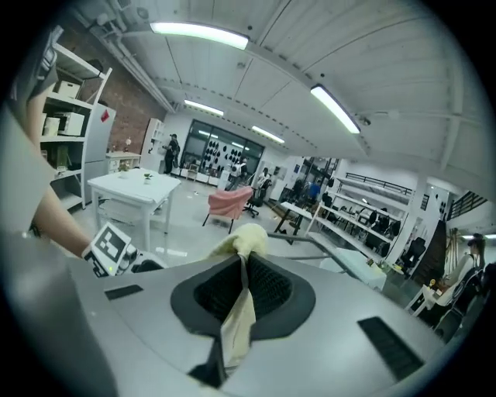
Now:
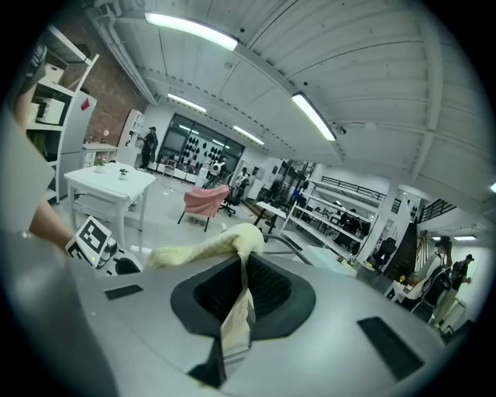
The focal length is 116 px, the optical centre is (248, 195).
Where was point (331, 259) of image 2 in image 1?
[360, 262]
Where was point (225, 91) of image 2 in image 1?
[241, 92]
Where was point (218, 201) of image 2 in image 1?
[242, 203]
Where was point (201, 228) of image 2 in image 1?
[226, 230]
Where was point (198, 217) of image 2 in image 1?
[223, 219]
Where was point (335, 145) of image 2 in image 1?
[359, 138]
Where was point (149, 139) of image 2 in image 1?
[172, 146]
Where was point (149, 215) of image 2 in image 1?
[175, 218]
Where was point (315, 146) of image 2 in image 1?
[337, 141]
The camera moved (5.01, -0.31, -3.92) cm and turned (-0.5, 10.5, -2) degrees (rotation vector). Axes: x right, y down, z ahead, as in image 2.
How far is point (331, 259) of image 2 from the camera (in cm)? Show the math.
Match in image 1: (360, 262)
Lens distortion: too large to triangulate
Estimated depth ≈ 131.1 cm
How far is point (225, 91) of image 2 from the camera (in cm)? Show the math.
Match in image 1: (241, 92)
Lens distortion: too large to triangulate
Estimated depth ≈ 219.4 cm
